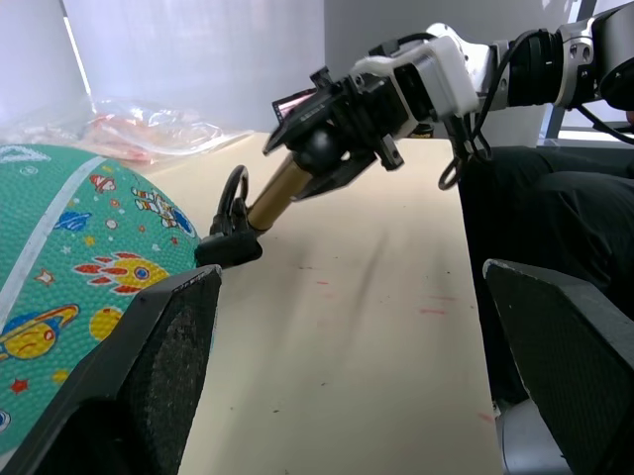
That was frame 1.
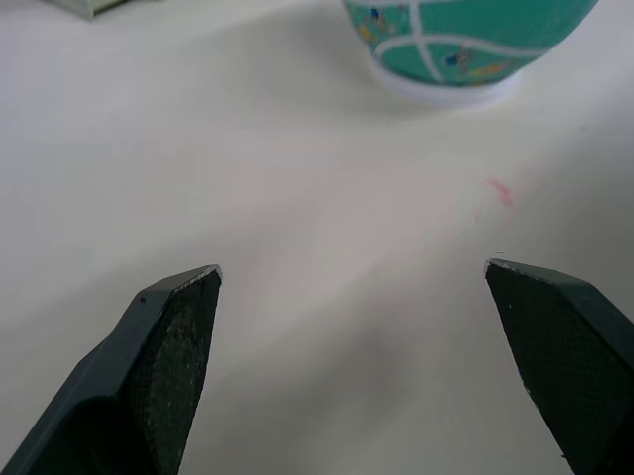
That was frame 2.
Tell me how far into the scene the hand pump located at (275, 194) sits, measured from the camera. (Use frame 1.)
315 mm.
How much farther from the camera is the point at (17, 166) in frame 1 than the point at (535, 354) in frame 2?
75 mm.
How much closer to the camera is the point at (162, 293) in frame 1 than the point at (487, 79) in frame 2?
177 mm.
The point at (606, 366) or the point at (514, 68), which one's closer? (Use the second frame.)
The point at (606, 366).
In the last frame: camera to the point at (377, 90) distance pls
286 mm.
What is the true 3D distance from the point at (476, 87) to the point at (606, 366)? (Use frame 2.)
242 mm.
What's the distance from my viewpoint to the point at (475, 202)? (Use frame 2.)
211 mm.
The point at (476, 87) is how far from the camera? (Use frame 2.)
261 mm.
